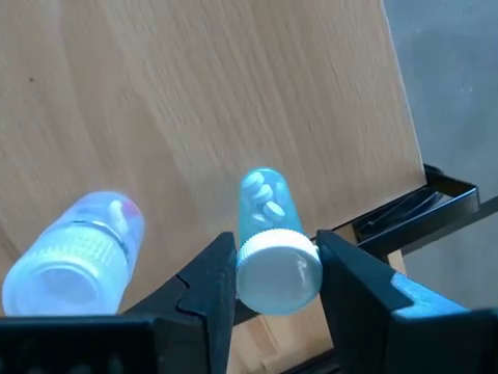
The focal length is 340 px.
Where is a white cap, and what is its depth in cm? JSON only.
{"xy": [279, 266], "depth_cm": 9.1}
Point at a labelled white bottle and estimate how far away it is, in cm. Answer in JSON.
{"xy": [67, 278], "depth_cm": 9.4}
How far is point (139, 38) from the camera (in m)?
0.137
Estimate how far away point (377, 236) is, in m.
0.149
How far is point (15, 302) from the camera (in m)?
0.096
